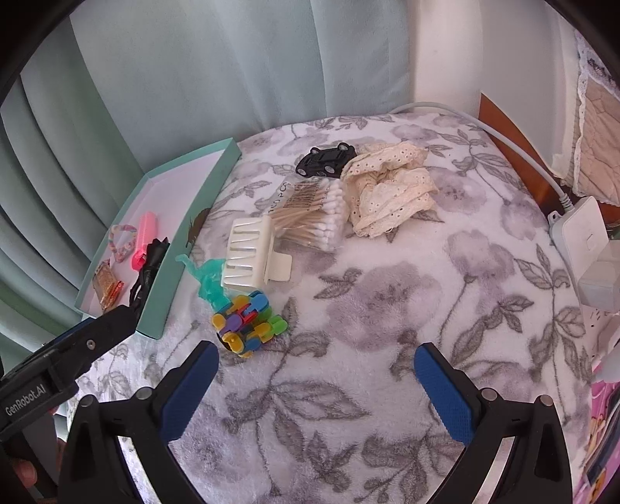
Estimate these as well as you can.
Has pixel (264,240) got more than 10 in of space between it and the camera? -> no
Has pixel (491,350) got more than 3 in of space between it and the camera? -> yes
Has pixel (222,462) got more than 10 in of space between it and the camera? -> no
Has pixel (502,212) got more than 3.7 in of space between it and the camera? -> yes
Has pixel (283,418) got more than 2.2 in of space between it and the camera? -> yes
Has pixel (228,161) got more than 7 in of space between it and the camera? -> yes
